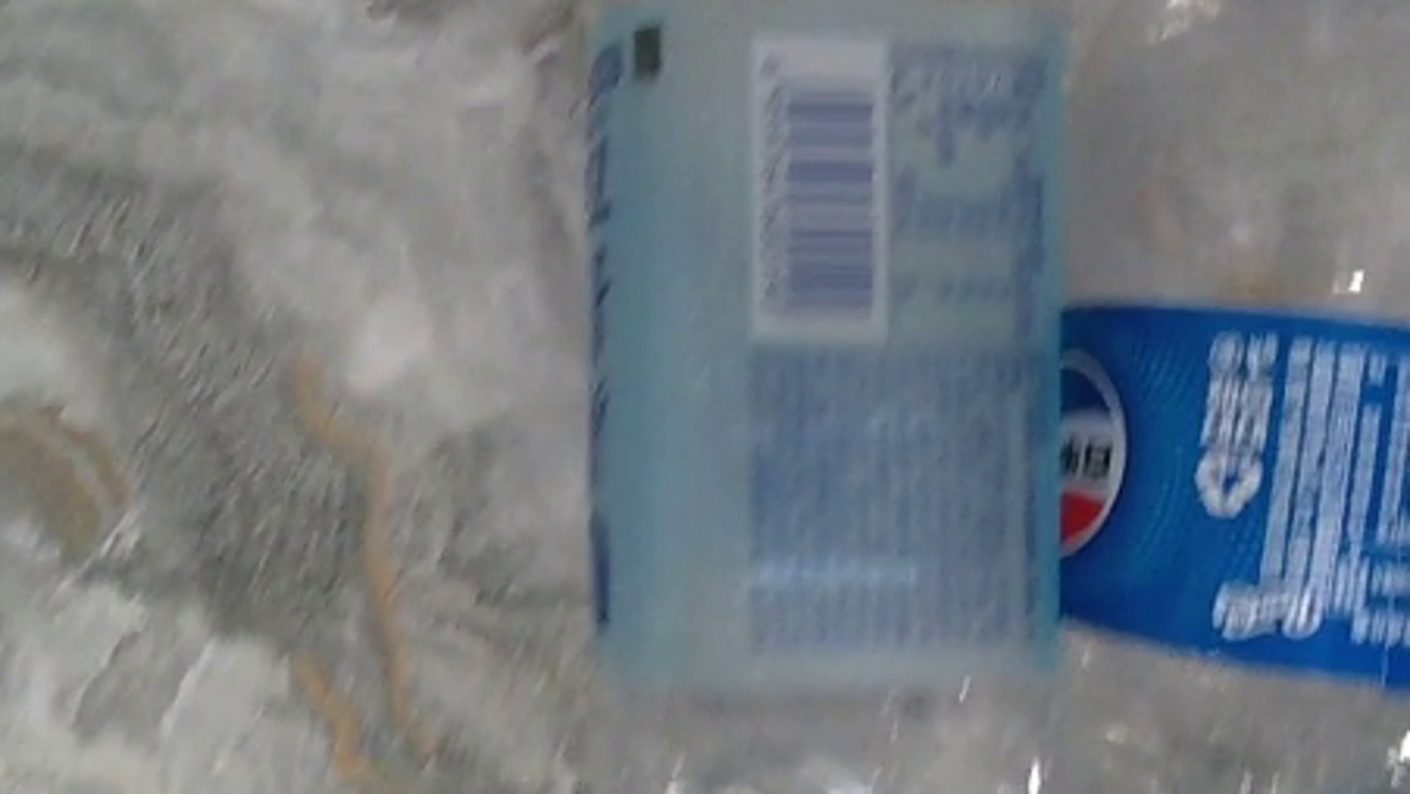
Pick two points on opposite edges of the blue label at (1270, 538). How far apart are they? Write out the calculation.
Physical size ≈ 4.0 cm
Edges: (1252, 665), (1302, 315)
Size in pixels = √((1302 - 1252)² + (665 - 315)²) = 354 px
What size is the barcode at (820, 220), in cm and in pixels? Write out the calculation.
Physical size ≈ 3.2 cm
Edges: (820, 39), (820, 339)
Size in pixels = 339 - 39 = 300 px
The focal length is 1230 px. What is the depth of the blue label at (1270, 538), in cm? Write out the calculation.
Depth = focal length · physical size / size in pixels = 1230 · 4.0 / 354 = 13.9 cm
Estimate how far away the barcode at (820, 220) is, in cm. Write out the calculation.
Depth = focal length · physical size / size in pixels = 1230 · 3.2 / 300 = 13.1 cm
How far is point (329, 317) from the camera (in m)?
0.183
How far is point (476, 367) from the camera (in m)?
0.185
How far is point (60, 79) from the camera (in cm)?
17.9
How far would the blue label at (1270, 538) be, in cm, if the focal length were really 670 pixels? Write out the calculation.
Depth = focal length · physical size / size in pixels = 670 · 4.0 / 354 = 7.6 cm
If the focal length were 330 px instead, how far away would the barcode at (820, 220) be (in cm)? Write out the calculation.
Depth = focal length · physical size / size in pixels = 330 · 3.2 / 300 = 3.5 cm
